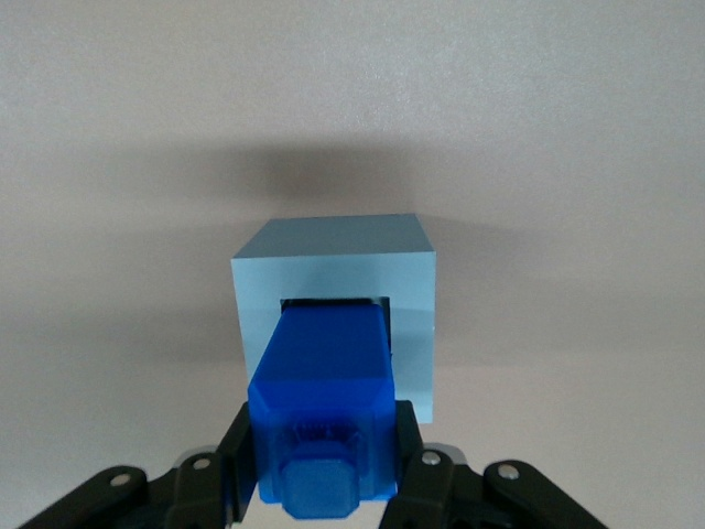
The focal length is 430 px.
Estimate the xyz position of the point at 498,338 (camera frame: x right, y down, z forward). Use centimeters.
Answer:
(9.4, 4.9, 28.3)

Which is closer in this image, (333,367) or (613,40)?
(333,367)

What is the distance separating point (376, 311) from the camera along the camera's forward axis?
188mm

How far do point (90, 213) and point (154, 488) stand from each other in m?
0.216

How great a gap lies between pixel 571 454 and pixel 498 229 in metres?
0.186

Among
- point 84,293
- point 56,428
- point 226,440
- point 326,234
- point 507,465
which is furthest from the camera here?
point 56,428

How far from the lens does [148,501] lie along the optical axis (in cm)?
10.1

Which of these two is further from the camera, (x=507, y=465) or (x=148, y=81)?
(x=148, y=81)

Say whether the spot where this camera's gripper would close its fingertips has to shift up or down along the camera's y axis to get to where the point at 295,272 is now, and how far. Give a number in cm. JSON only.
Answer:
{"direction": "up", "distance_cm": 5.0}

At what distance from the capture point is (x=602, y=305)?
0.274 meters

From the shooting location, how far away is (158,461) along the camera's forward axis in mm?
324

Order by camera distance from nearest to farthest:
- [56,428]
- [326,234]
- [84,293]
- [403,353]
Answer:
[403,353], [326,234], [84,293], [56,428]

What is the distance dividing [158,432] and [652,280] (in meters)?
0.359

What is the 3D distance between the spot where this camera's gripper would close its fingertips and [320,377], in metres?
0.023

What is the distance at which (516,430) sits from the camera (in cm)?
30.7

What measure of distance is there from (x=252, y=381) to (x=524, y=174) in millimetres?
195

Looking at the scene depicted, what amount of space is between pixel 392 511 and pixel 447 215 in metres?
0.200

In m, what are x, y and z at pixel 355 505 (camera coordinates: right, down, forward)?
(-0.001, 0.071, 0.125)

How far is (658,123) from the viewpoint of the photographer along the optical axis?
0.780 ft

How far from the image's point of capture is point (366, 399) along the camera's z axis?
0.433ft

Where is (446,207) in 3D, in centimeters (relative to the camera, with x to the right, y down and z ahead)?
(5.4, -3.5, 25.6)

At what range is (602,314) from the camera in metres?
0.276

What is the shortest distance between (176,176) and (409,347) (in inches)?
6.70

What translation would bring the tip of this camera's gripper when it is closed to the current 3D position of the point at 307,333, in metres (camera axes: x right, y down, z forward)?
(-0.010, -0.026, 0.017)

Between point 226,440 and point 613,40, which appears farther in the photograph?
point 613,40

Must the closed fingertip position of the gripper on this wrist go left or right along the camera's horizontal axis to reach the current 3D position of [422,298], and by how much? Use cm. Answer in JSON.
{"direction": "right", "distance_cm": 3.9}

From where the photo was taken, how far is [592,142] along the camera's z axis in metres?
0.242
